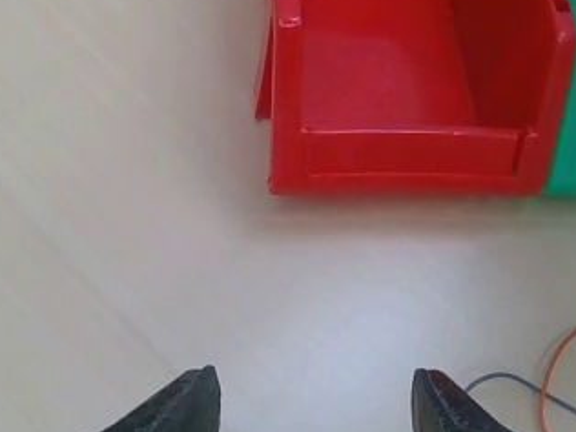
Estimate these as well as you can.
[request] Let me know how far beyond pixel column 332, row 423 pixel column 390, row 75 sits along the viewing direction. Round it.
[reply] Around 3 inches deeper.
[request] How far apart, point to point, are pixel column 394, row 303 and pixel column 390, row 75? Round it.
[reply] About 5 inches.
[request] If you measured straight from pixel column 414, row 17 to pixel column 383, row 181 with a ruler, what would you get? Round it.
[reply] About 5 inches.
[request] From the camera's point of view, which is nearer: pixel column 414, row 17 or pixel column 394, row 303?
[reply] Pixel column 394, row 303, I think.
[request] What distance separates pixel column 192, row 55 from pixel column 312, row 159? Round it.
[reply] Roughly 4 inches.
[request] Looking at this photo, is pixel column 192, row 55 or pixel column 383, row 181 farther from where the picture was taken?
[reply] Pixel column 192, row 55.
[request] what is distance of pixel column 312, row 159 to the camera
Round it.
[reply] Estimated at 11 inches.
